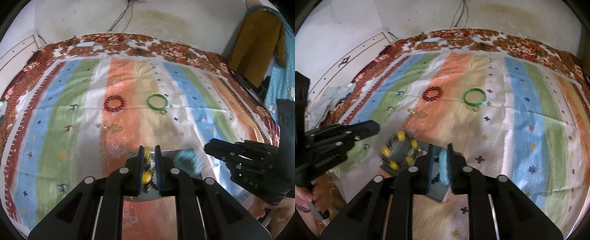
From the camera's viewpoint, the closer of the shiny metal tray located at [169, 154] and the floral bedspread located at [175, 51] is the shiny metal tray.
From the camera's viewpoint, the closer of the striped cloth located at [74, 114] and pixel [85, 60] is the striped cloth located at [74, 114].
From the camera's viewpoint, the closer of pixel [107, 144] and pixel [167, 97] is pixel [107, 144].
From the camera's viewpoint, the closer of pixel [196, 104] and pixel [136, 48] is pixel [196, 104].
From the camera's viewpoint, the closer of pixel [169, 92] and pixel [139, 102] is pixel [139, 102].
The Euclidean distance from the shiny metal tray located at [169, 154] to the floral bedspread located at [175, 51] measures 880 mm.
